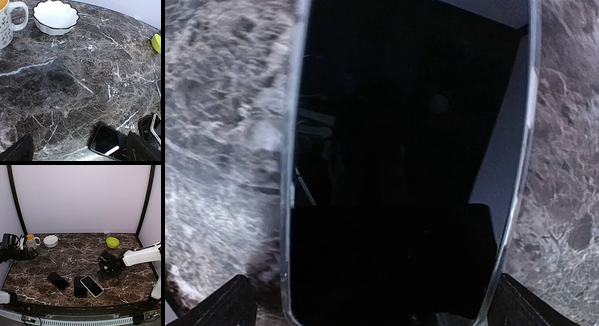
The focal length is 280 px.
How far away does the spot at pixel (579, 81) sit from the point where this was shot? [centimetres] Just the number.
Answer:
8.9
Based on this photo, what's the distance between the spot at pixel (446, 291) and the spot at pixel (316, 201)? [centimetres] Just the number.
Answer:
5.7
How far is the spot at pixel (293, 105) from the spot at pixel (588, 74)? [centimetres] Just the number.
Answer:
11.3
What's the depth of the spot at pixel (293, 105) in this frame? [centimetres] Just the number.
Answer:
8.3
